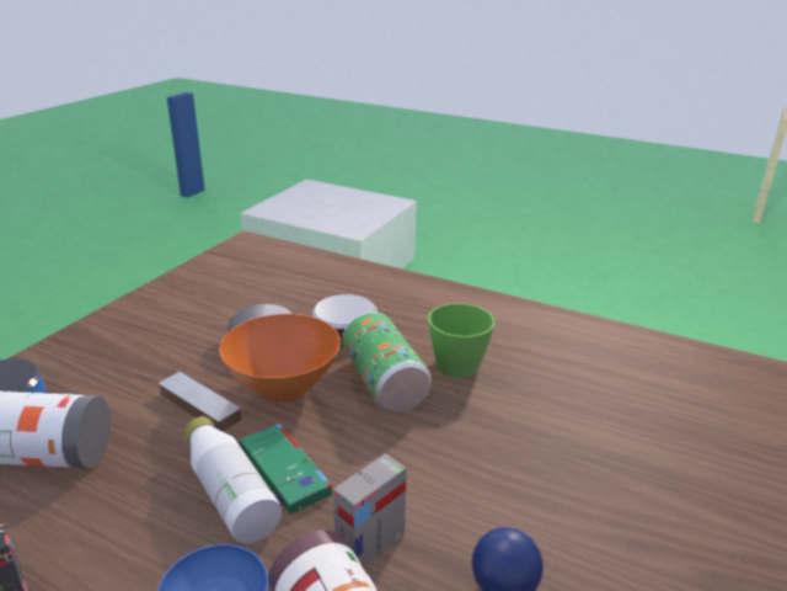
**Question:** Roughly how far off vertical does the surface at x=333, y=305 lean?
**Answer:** 90 degrees

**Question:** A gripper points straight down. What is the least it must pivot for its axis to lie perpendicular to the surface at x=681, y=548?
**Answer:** 0 degrees

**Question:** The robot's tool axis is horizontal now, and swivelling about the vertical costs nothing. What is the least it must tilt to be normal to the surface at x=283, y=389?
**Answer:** 31 degrees

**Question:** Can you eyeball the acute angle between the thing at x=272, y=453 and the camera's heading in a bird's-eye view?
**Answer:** 36 degrees

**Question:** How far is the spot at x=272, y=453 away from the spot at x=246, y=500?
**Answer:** 9.9 centimetres

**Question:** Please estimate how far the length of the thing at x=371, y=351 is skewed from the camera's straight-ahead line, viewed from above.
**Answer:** 22 degrees

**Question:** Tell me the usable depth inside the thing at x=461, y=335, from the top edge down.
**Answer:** 6.1 centimetres

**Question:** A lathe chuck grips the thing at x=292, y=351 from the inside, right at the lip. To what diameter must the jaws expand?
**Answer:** 13.1 centimetres

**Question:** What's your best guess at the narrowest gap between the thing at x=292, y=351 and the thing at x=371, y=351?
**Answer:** 2.2 centimetres

